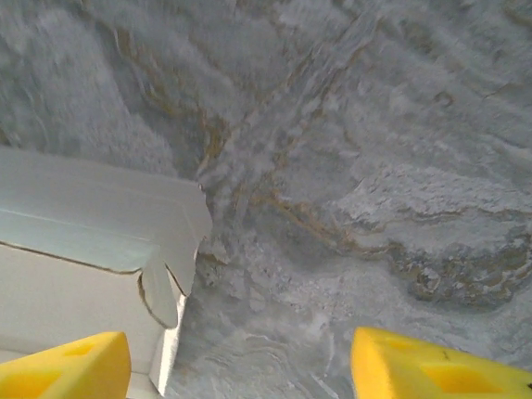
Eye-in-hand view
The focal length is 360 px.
Is the white thin-cardboard paper box at 80,278 to your left, gripper-wise? Write 1 for yes and 0 for no. -> 1
What's the forward offset of the white thin-cardboard paper box at 80,278 from the fingertips along the tool axis (meters)? -> Around 0.14 m forward.
